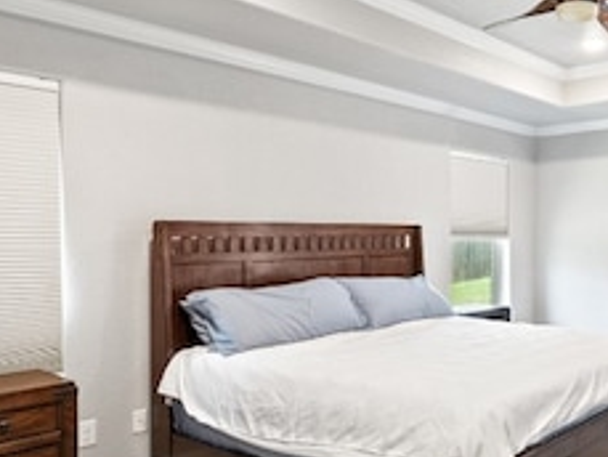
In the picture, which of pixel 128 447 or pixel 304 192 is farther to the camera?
pixel 304 192

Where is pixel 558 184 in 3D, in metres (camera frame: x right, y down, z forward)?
(2.52, -0.43, 6.17)

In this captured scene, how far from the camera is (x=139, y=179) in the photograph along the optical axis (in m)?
3.94

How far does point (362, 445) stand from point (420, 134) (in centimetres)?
325

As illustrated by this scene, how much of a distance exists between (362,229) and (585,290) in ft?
8.39

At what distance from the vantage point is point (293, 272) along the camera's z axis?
4.42m

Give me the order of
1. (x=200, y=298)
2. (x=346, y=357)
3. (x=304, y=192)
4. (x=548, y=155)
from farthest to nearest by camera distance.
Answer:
(x=548, y=155) → (x=304, y=192) → (x=200, y=298) → (x=346, y=357)

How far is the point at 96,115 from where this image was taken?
12.6 feet

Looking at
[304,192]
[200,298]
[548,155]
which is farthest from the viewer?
[548,155]

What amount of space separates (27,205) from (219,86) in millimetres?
1224

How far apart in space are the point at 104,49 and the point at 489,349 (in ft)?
8.21

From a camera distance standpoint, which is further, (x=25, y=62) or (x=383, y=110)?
(x=383, y=110)

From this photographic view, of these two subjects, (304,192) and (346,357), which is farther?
(304,192)

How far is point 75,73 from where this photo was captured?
3780mm

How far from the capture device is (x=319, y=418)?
2.74 m

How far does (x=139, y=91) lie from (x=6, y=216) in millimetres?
911

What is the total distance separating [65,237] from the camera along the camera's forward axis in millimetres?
3727

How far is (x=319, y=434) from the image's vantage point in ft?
9.00

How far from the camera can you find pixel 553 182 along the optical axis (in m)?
6.23

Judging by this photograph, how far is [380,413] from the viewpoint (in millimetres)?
2513

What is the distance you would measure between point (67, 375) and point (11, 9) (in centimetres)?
174

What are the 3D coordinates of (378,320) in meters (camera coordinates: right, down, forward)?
(0.50, 0.58, 4.19)

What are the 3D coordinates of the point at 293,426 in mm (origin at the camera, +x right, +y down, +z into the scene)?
(-10, 830, 2871)
